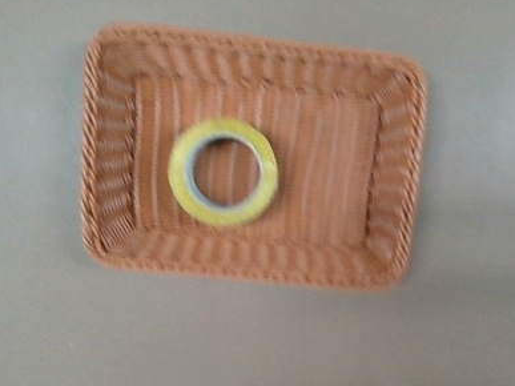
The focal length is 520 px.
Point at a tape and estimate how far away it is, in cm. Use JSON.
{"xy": [210, 131], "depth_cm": 55.1}
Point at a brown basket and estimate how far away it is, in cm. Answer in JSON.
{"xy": [338, 111], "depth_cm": 58.0}
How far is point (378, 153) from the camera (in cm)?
58.7
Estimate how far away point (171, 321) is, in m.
0.613
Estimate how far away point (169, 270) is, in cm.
54.5
